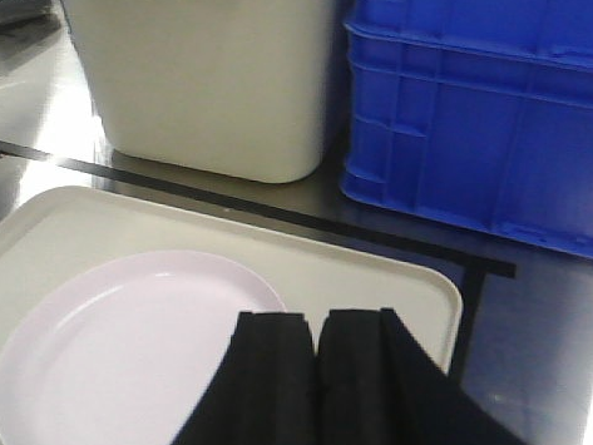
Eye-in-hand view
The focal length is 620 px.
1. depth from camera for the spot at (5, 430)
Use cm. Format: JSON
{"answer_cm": 36.4}
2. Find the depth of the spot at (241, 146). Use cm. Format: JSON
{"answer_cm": 54.5}
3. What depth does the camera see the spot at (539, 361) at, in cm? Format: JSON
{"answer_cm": 41.8}
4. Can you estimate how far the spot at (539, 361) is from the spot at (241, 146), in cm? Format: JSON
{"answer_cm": 29.4}
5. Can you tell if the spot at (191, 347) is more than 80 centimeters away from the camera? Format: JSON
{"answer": false}
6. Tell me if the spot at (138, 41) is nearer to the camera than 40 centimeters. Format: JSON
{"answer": false}
